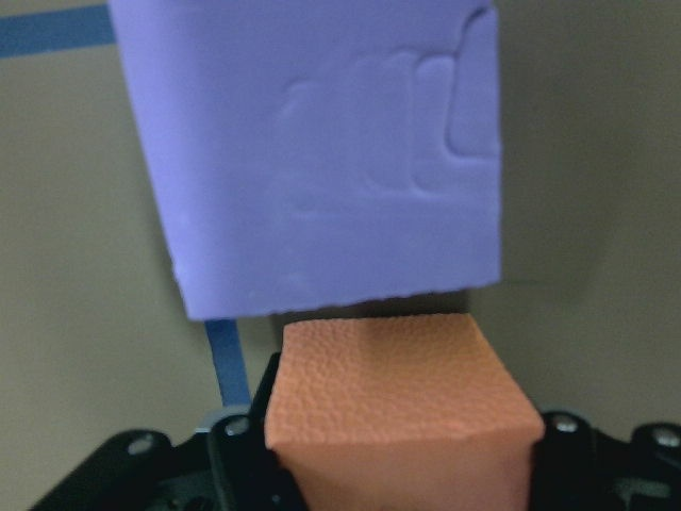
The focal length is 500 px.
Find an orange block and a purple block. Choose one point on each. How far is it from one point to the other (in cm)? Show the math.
Orange block: pixel (398, 414), depth ≈ 11.0 cm
Purple block: pixel (320, 133), depth ≈ 8.2 cm
Gap in the image plane ≈ 5.8 cm
Depth gap = 11.0 - 8.2 = 2.8 cm
Straight-line distance = sqrt(gap in the image plane^2 + depth gap^2) = sqrt(5.8^2 + 2.8^2) = 6.4 cm
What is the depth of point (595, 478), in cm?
8.6
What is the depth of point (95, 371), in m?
0.17
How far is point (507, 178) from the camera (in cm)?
14.5
